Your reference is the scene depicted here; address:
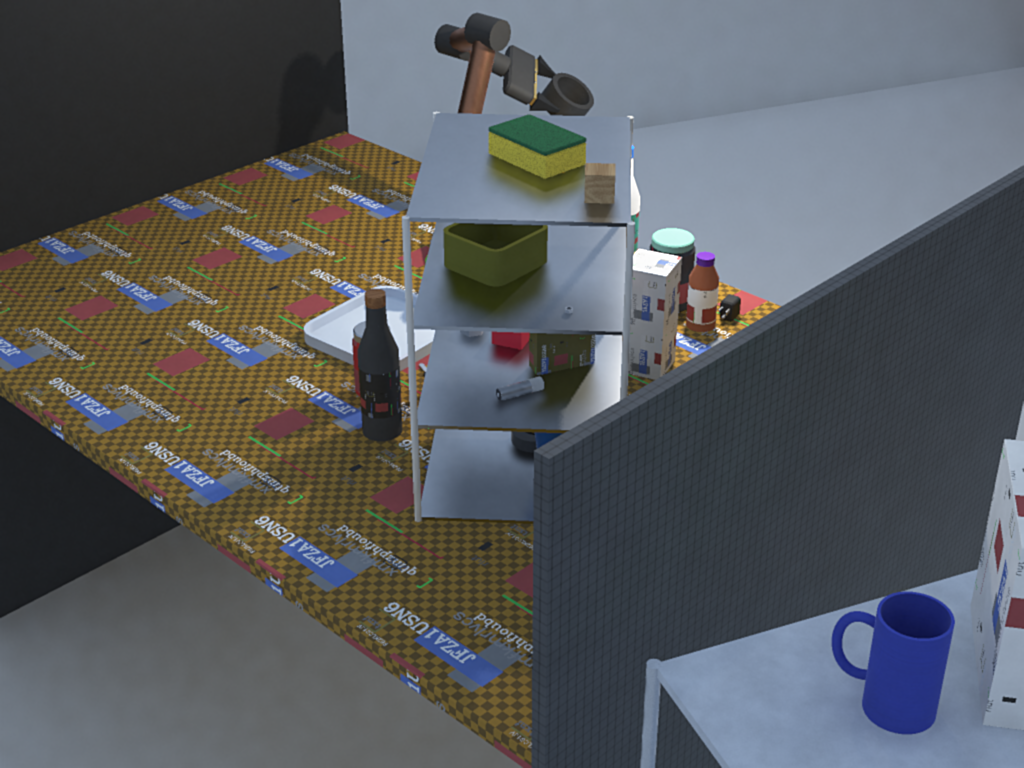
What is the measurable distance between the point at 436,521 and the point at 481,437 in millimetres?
208

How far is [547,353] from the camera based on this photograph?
80.43 inches

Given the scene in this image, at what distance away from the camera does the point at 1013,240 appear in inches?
80.17

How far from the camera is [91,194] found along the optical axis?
2.829 metres

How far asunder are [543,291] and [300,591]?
0.499 m

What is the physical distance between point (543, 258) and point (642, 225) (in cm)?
267.7

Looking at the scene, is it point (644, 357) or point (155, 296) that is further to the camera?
point (155, 296)

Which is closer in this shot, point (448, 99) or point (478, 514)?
point (478, 514)

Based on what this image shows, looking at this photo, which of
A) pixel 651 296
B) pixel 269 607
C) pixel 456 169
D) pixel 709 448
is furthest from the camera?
pixel 269 607

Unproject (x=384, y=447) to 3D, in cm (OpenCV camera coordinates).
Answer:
(-18.7, 9.3, 218.1)

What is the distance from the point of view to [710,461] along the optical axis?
1644 mm

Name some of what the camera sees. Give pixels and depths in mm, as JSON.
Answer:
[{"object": "sponge", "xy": [537, 146], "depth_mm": 1885}, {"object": "bottle", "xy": [703, 294], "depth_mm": 2438}]

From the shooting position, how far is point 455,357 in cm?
209.8

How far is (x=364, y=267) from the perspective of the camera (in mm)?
2679

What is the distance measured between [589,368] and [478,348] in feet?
0.543

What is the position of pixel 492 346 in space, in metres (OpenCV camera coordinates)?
(-0.028, -0.054, 2.124)

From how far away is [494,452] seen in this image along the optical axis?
2.159 m

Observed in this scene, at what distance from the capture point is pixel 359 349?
2136 millimetres
